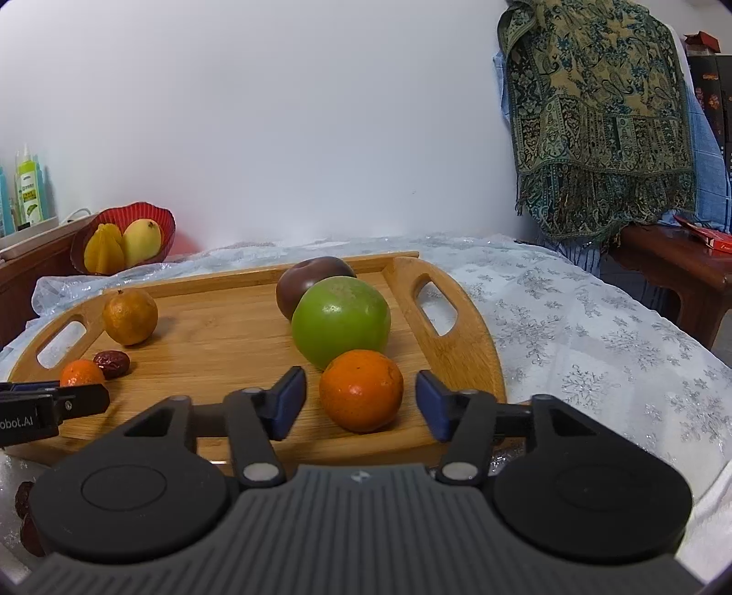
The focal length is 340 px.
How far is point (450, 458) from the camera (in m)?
0.063
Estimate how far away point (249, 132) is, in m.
0.599
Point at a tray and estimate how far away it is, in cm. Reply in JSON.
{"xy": [222, 338], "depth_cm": 25.6}
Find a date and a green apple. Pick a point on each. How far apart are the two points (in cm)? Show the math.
Date: pixel (113, 362), depth ≈ 20.1 cm
Green apple: pixel (341, 315), depth ≈ 18.3 cm
Offset across the image ≈ 18.0 cm
Depth offset = 20.1 − 18.3 = 1.8 cm
Distance = √(offset across the image² + depth offset²) = √(18.0² + 1.8²) = 18.1 cm
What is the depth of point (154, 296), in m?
0.340
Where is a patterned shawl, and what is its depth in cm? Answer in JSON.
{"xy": [598, 94], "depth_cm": 50.0}
